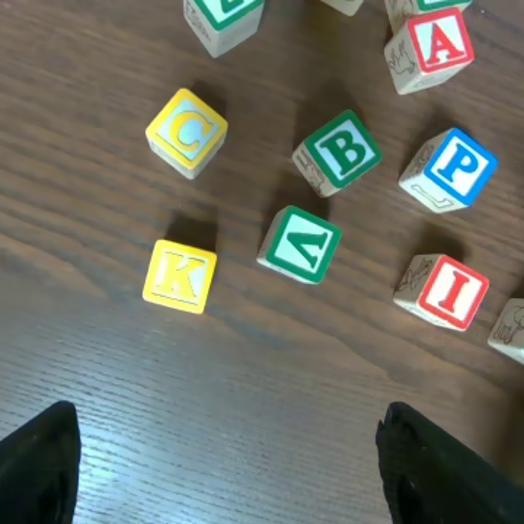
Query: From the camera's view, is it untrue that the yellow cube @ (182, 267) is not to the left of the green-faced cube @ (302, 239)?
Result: Yes.
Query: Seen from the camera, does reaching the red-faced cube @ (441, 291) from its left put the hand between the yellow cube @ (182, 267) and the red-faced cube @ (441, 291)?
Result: Yes.
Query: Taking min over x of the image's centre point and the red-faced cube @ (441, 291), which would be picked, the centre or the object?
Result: The centre.
